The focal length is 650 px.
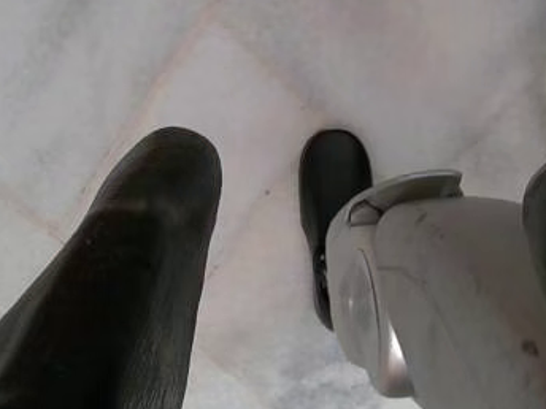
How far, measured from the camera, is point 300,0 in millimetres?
609

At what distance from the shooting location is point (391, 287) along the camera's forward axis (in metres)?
0.249

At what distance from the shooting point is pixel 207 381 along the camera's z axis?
0.662 meters

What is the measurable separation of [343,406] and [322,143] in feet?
0.866

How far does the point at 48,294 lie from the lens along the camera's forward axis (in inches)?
2.53

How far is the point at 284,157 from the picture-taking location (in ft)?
2.066

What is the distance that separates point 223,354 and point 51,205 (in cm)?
22.2

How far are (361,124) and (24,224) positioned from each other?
1.124 ft

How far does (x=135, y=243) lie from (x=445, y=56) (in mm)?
591

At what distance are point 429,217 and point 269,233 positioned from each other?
1.359ft

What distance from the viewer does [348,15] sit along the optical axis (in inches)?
23.99

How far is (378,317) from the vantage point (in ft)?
1.041

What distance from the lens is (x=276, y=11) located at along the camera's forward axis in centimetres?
61.1

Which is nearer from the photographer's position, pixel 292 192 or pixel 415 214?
pixel 415 214

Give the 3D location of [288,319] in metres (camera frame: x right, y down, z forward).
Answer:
(0.015, 0.112, 0.649)

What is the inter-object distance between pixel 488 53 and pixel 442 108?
7.1 cm

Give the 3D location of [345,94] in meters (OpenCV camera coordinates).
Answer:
(0.070, -0.108, 0.620)

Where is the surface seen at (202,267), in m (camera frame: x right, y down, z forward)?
(-0.010, 0.009, 0.096)

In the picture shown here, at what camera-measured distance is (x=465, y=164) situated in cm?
62.6

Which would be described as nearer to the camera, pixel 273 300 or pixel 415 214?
pixel 415 214
